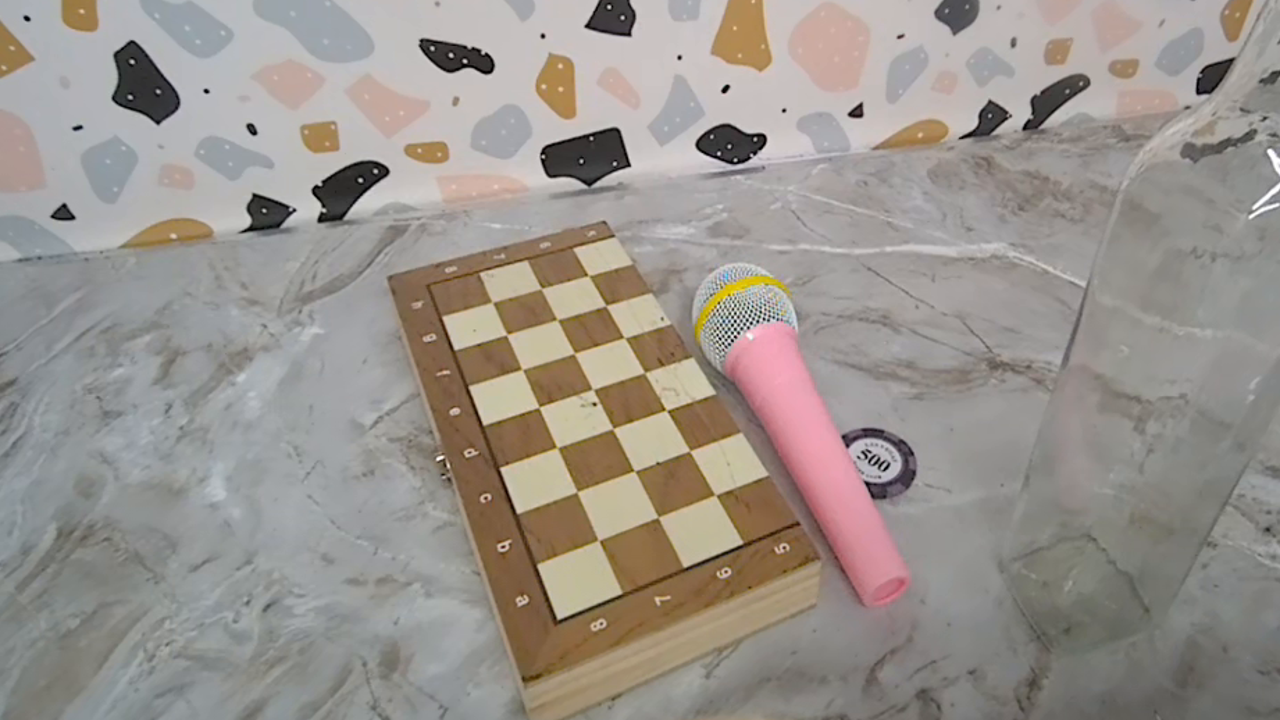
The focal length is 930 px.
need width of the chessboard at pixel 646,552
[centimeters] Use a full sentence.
For the chessboard at pixel 646,552, the width is 11.8 cm.
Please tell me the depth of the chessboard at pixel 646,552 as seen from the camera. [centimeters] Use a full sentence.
The camera sees the chessboard at pixel 646,552 at a depth of 36.3 cm.
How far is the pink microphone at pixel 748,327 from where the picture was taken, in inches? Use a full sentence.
The pink microphone at pixel 748,327 has a depth from the camera of 17.3 in.
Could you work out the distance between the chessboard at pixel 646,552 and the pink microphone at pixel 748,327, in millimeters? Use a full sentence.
distance from the chessboard at pixel 646,552 to the pink microphone at pixel 748,327 is roughly 121 mm
